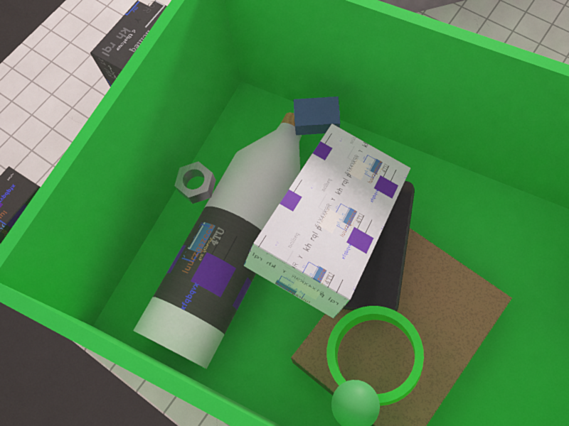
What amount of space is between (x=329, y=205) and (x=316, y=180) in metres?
0.030

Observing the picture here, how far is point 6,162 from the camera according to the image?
737 millimetres

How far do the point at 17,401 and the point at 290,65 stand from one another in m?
1.352

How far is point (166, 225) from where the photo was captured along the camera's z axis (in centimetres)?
68.8

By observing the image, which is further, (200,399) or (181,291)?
(181,291)

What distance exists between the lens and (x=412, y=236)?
24.26 inches

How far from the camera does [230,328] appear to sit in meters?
0.637

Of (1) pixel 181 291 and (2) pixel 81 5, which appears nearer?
(1) pixel 181 291

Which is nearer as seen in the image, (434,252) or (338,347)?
(338,347)

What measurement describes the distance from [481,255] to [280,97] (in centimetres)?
33.1

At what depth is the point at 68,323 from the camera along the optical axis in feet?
1.404

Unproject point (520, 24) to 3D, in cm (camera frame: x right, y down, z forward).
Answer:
(33.4, -26.7, 77.7)

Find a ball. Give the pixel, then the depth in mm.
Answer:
(355, 404), 471 mm

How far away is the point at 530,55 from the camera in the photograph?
1.631 ft

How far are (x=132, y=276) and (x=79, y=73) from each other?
32.0 cm

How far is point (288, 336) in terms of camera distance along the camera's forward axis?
2.067ft

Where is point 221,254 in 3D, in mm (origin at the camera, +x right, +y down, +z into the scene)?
(-66, 44, 580)

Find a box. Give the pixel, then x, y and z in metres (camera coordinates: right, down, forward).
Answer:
(328, 221), at (0.041, 0.008, 0.509)

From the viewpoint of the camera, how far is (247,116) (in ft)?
2.431
